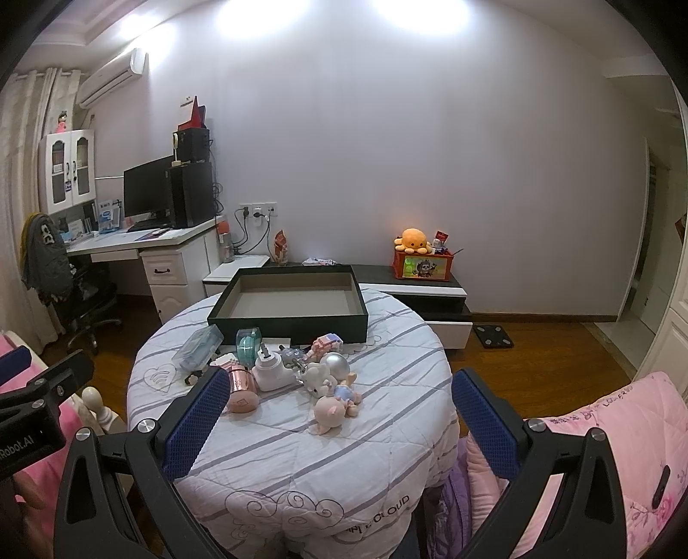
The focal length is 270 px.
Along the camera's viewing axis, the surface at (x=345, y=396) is 0.321 m out.
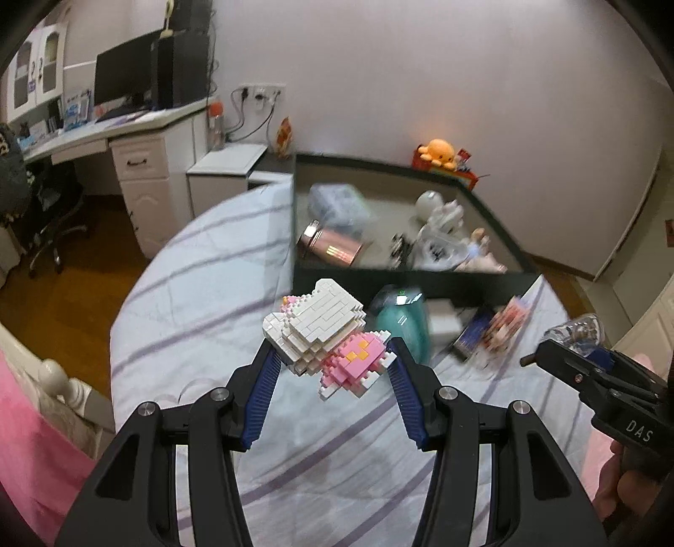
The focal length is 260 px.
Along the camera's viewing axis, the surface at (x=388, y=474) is 0.132 m out.
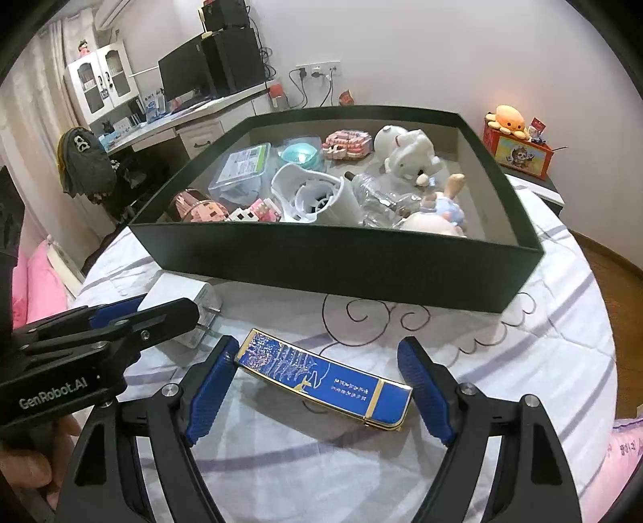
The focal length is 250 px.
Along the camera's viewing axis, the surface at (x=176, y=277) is 0.146 m out.
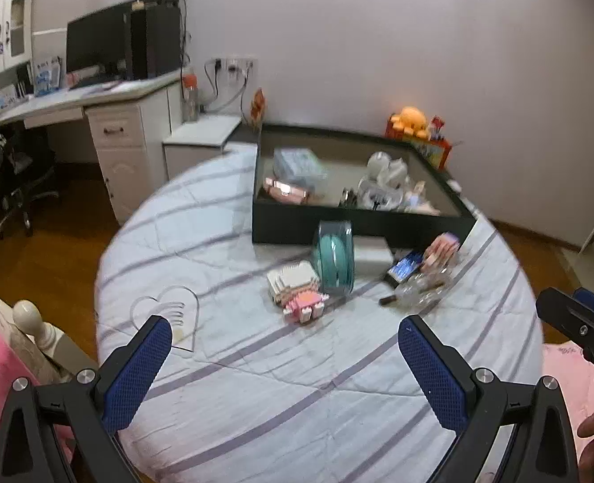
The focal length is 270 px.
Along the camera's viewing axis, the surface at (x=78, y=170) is 1.605 m out.
